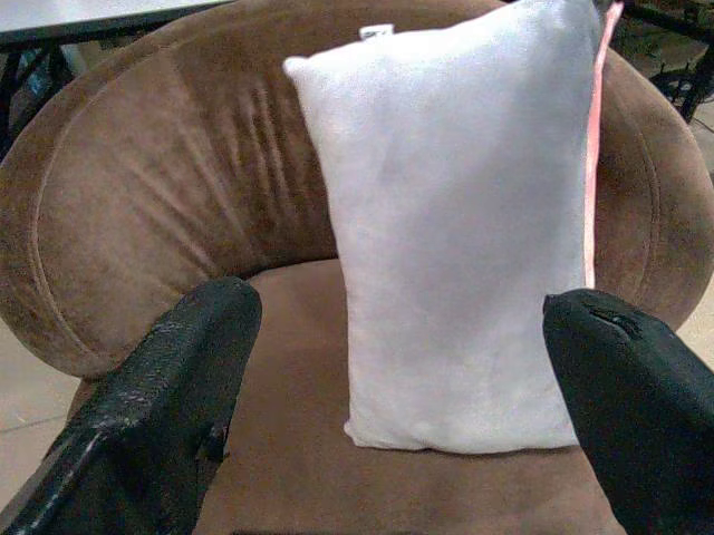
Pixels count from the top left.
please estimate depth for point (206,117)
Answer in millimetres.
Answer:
Around 623 millimeters.
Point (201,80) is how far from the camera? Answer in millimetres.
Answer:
About 617 millimeters from the camera.
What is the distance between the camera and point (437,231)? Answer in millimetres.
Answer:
About 404 millimeters from the camera.
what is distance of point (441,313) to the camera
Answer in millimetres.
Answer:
Its depth is about 426 millimeters.
